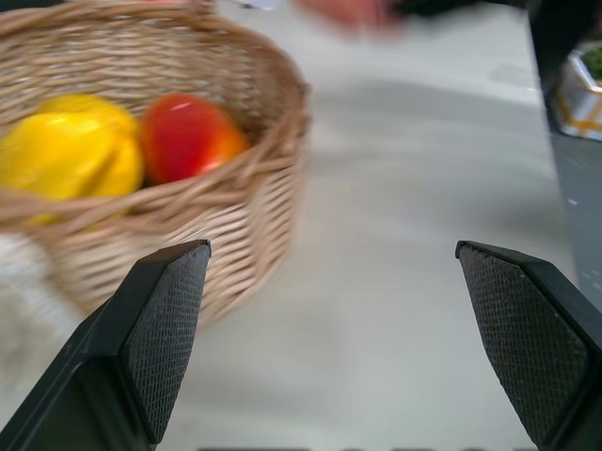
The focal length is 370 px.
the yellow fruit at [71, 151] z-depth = 7.3in.
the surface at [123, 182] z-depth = 7.9in.
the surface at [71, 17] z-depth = 8.9in.
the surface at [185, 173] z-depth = 7.2in.
